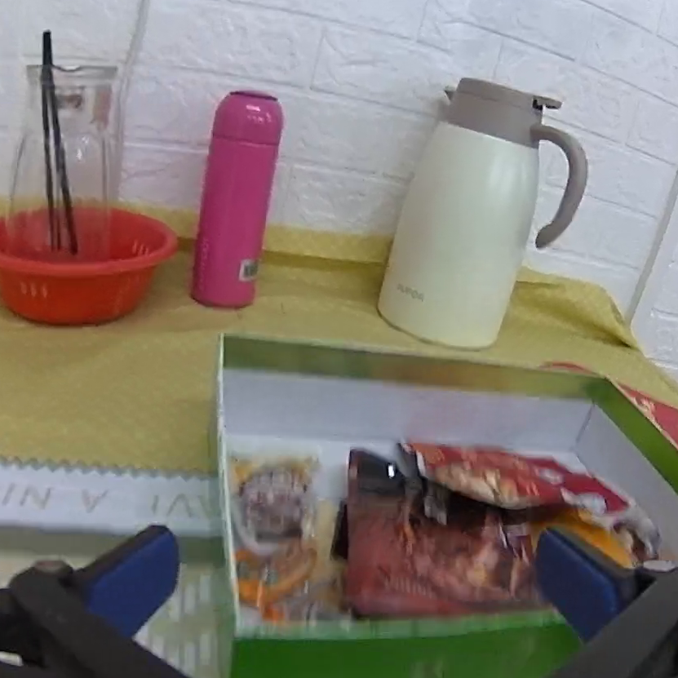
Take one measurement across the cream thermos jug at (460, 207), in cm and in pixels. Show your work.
Real span ≈ 14.5 cm
Edges: (409, 187), (550, 244)
Span in pixels = sqrt((550 - 409)^2 + (244 - 187)^2) = 152 px
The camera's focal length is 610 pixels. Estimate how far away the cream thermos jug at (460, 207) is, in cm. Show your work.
Distance from the camera = focal length * real span / span in pixels = 610 * 14.5 / 152 = 58.2 cm
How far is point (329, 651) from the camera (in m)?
0.187
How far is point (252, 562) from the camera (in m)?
0.272
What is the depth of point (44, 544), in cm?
25.9
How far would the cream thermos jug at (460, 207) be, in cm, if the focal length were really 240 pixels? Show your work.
Distance from the camera = focal length * real span / span in pixels = 240 * 14.5 / 152 = 22.9 cm
